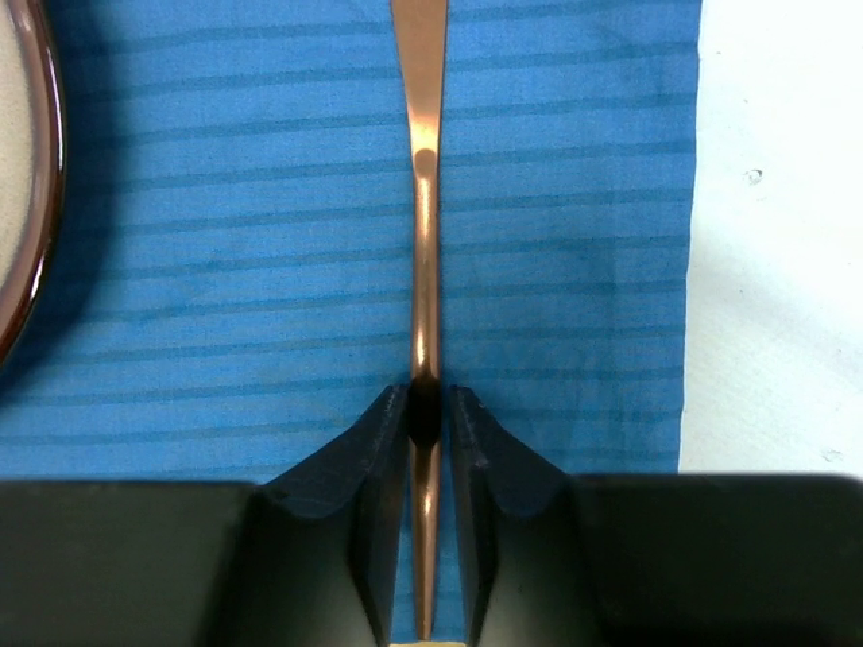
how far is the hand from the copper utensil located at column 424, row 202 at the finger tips Approx. 5.3 centimeters.
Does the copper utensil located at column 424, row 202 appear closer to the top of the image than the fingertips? Yes.
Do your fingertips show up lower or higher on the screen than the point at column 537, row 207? Lower.
